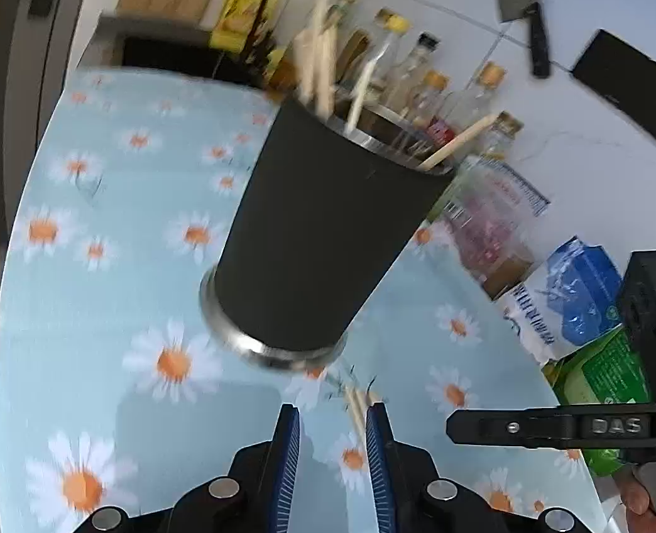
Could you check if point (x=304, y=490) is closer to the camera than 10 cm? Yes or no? No
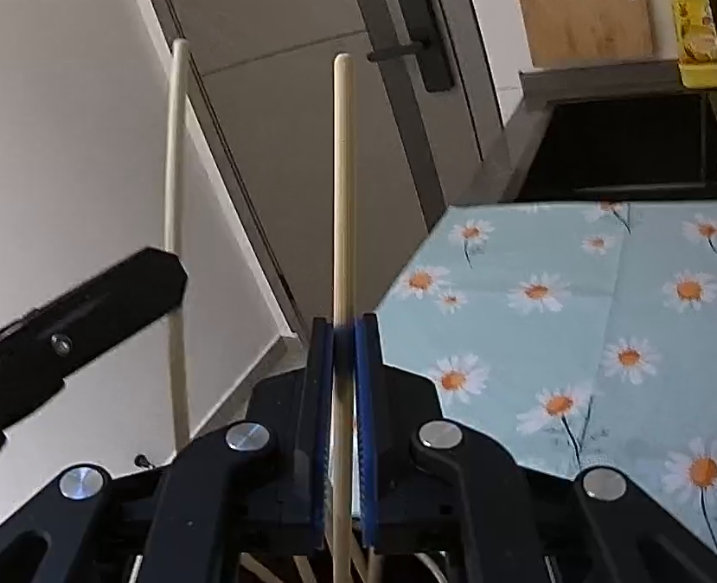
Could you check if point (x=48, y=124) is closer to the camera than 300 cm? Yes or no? Yes
